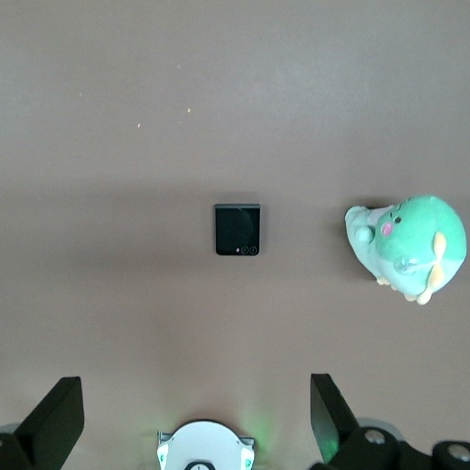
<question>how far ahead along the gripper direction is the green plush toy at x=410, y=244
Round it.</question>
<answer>11 inches.</answer>
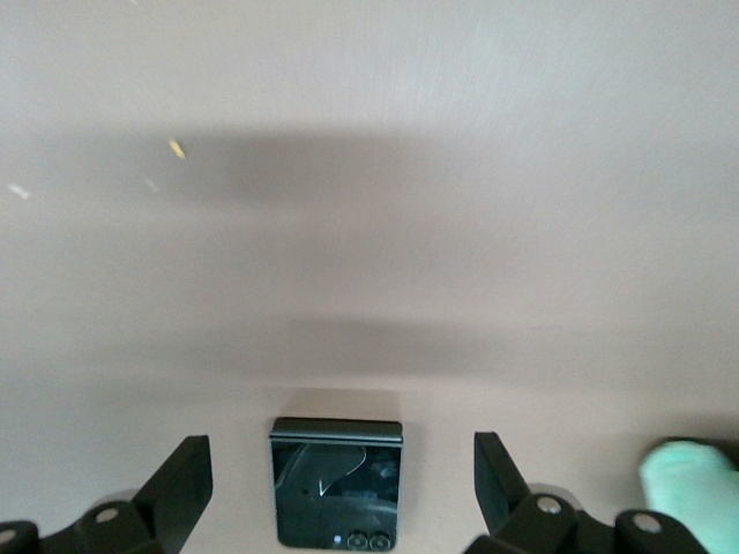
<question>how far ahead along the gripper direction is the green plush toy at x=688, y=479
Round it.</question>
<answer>2 inches.</answer>
